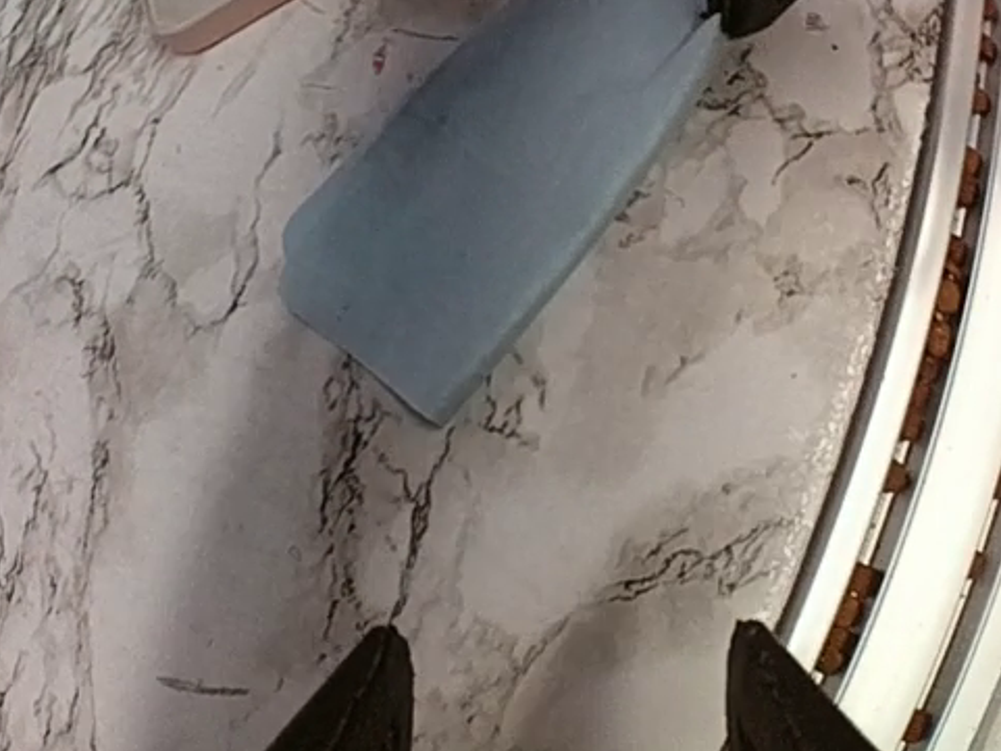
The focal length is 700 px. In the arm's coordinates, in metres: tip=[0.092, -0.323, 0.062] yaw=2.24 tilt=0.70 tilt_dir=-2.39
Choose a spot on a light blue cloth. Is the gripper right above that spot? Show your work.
Light blue cloth: pixel (425, 256)
Going straight down, the gripper lands at: (587, 599)
Offset right in the picture ~ -0.036 m
Offset up in the picture ~ 0.080 m
Picture right, in the arm's axes = (cos(yaw), sin(yaw)) = (cos(2.24), sin(2.24)) = (-0.620, 0.784)
Picture up, in the arm's axes = (-sin(yaw), cos(yaw)) = (-0.784, -0.620)
Move = offset right * picture right + offset up * picture up = -0.036 * (-0.620, 0.784) + 0.080 * (-0.784, -0.620) = (-0.040, -0.078) m
Goal = tip + move = (0.092, -0.323) + (-0.040, -0.078) = (0.052, -0.401) m
Distance to move = sqrt((-0.040)**2 + (-0.078)**2) = 0.088 m
Lined up (within 0.02 m)? 0.088 >= 0.02, so no
